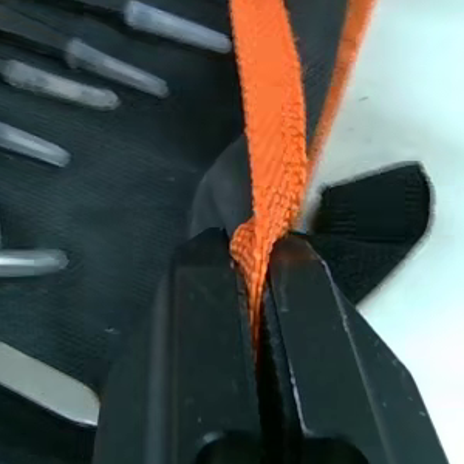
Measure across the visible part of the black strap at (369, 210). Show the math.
Actual size ≈ 1.9 cm
Endpoints: (352, 180), (401, 262)
Size in the image = √((401 − 352)² + (262 − 180)²) = 96 px
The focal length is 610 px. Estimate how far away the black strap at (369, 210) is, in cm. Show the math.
Depth = focal length × actual size / size in the image = 610 × 1.9 / 96 = 12.1 cm
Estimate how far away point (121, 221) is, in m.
0.13
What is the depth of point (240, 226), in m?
0.09
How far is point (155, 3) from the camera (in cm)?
16.2
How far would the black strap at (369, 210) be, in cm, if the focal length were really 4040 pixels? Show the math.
Depth = focal length × actual size / size in the image = 4040 × 1.9 / 96 = 80.0 cm
